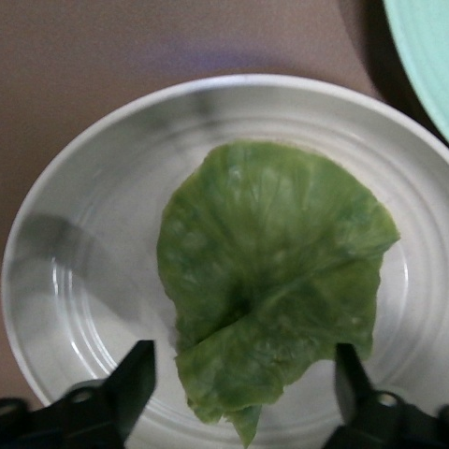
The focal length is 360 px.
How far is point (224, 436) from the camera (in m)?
0.19
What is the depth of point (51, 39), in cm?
12.4
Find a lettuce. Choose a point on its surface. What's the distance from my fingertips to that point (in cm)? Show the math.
Where the fingertips would meet: at (245, 365), depth ~ 16.4 cm
Lettuce: at (275, 240), depth ~ 12.9 cm
Forward = object depth - fingertip depth = 12.9 - 16.4 = -3.5 cm
Right of the fingertips ~ 1.3 cm
Down from the fingertips ~ -5.8 cm
Distance = sqrt(forward**2 + right**2 + down**2) = sqrt((-3.5)**2 + 1.3**2 + (-5.8)**2) = 6.9 cm
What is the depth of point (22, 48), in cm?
12.5
